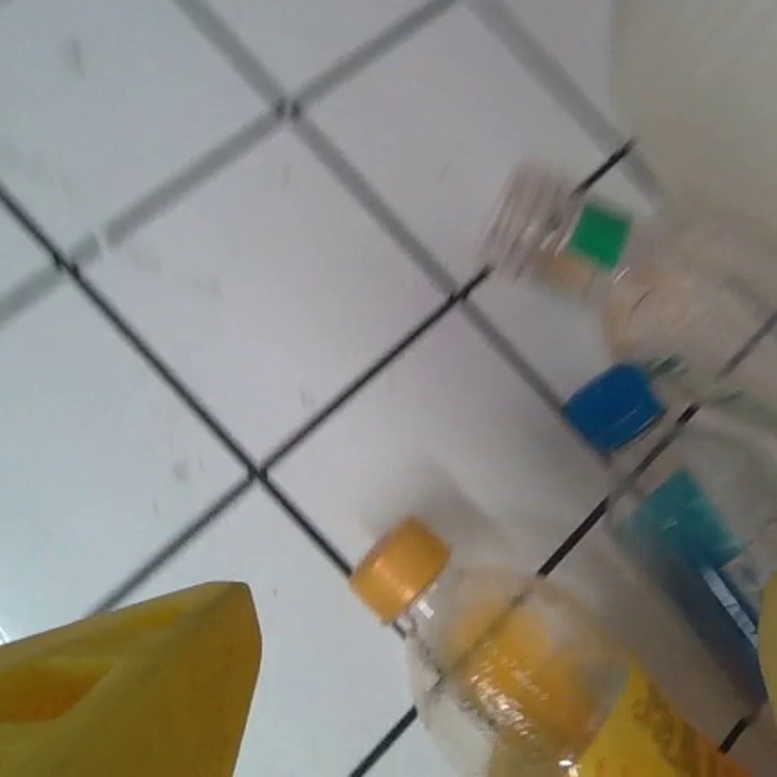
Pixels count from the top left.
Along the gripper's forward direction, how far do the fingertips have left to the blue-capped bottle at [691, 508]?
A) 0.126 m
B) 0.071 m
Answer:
A) 0.126 m
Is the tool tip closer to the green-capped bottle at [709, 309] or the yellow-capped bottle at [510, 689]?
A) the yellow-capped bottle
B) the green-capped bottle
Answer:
A) the yellow-capped bottle
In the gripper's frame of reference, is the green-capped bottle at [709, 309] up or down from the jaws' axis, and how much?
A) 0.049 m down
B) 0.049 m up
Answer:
A) 0.049 m down
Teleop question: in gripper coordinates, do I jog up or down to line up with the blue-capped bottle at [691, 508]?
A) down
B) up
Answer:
A) down
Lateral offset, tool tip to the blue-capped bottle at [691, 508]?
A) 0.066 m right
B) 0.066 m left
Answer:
A) 0.066 m right
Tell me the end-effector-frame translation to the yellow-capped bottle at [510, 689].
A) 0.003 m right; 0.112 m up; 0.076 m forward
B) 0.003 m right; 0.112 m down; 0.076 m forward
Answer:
B) 0.003 m right; 0.112 m down; 0.076 m forward
